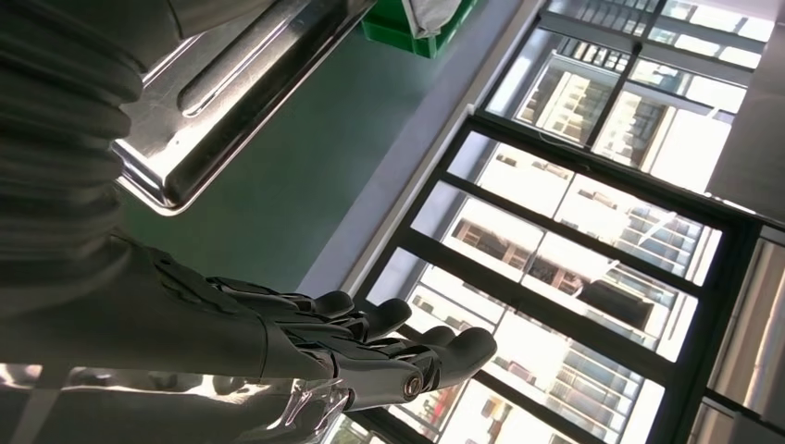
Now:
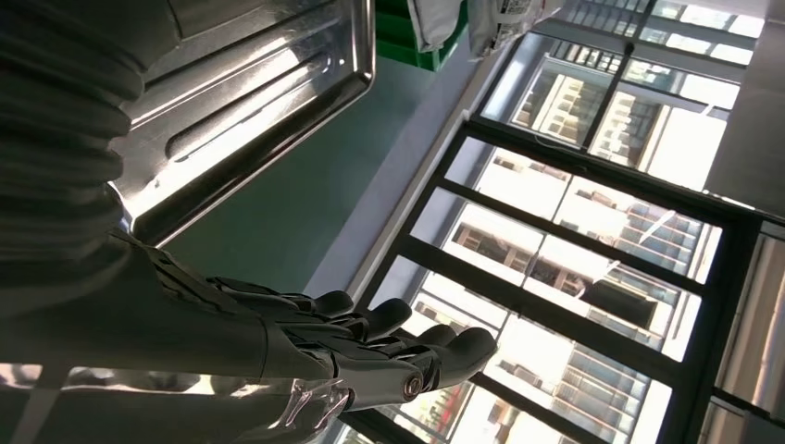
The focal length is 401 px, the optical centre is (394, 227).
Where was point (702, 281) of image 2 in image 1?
[699, 283]
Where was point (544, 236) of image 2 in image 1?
[544, 233]
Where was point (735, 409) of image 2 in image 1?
[726, 410]
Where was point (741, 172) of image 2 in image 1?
[743, 176]
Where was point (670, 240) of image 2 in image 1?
[669, 242]
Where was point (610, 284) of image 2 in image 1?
[608, 284]
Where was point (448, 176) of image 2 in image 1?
[451, 170]
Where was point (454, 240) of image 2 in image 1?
[453, 234]
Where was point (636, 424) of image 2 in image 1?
[627, 423]
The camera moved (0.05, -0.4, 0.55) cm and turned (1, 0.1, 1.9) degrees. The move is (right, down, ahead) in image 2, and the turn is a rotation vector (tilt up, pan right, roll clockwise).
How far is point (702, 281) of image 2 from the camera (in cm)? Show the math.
Same point in image 1: (699, 283)
Lens distortion: small
Corrected for the turn = (699, 283) rotated by (-1, -0.1, -1.9) degrees = (700, 280)
Parallax in x = 700 − 702 = -2 px, too small to triangulate
Estimated depth ≈ 240.6 cm
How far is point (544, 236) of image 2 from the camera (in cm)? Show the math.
Same point in image 1: (544, 233)
Lens distortion: small
Corrected for the turn = (544, 233) rotated by (-1, -0.1, -1.9) degrees = (543, 235)
Parallax in x = 543 − 544 = -1 px, too small to triangulate
Estimated depth ≈ 271.6 cm
